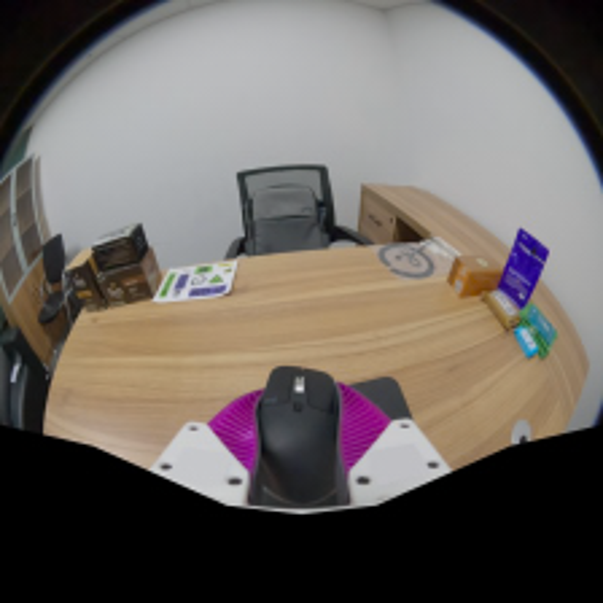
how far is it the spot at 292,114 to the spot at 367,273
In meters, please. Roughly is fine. 1.3
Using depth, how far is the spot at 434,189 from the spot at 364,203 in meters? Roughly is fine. 0.5
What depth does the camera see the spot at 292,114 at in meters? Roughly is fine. 1.2
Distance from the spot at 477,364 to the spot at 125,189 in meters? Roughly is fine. 2.1
